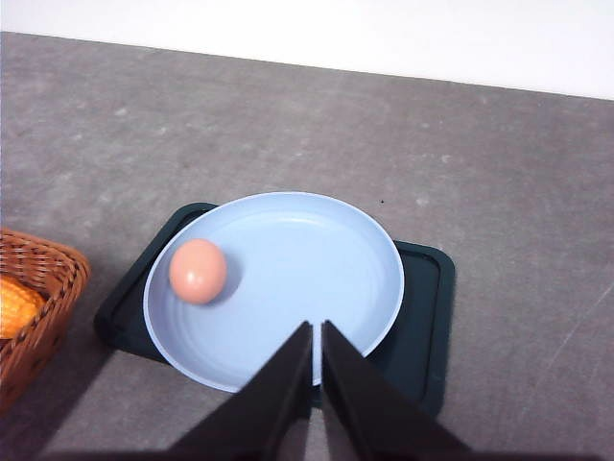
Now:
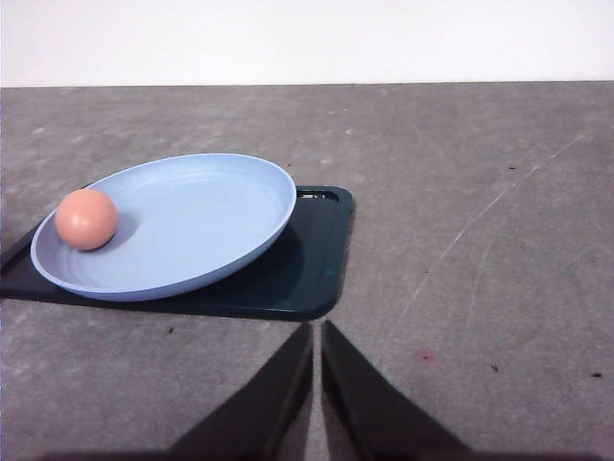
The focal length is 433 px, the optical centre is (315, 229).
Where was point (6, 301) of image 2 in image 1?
[119, 353]
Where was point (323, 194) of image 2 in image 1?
[424, 257]
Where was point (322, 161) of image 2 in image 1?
[418, 202]
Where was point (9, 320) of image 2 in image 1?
[124, 379]
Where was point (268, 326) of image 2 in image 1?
hidden
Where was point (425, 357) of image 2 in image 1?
out of view
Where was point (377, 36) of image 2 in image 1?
[486, 35]
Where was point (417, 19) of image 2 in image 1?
[537, 22]
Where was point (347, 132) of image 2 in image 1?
[444, 158]
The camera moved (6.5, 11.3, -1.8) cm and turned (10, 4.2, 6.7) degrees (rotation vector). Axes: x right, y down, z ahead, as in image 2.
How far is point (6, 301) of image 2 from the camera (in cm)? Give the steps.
In image 1: (119, 353)
Lens distortion: small
Corrected for the turn = (119, 353) rotated by (-10, -4.2, -6.7) degrees = (85, 474)
Shift in y = 474 − 301 = 173 px
Pixels from centre = 474 − 229 = 245 px
Depth = (focal length × move down − pixels from centre × move ahead) / shift = (433 × 11.3 − 245 × (-1.8)) / 173 = (4892.9 − (-441)) / 173 = 5333.9 / 173 = 30.8 cm
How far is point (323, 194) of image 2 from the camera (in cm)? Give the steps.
In image 1: (424, 257)
Lens distortion: small
Corrected for the turn = (424, 257) rotated by (-10, -4.2, -6.7) degrees = (400, 322)
Shift in y = 322 − 194 = 128 px
Pixels from centre = 322 − 229 = 93 px
Depth = (focal length × move down − pixels from centre × move ahead) / shift = (433 × 11.3 − 93 × (-1.8)) / 128 = (4892.9 − (-167.4)) / 128 = 5060.3 / 128 = 39.5 cm
